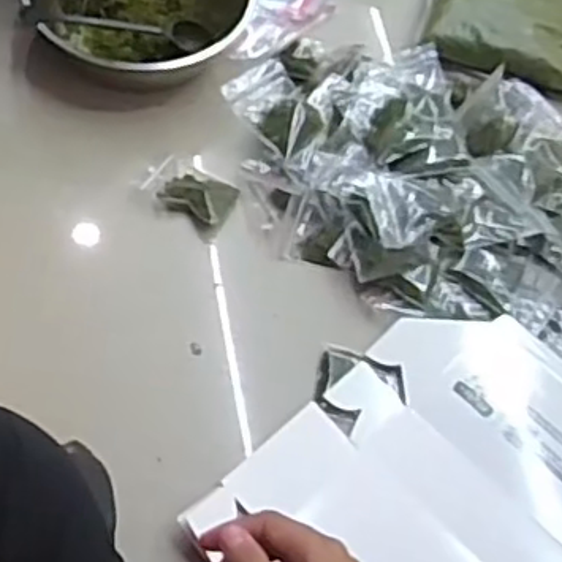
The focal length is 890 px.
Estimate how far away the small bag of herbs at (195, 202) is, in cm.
85.2
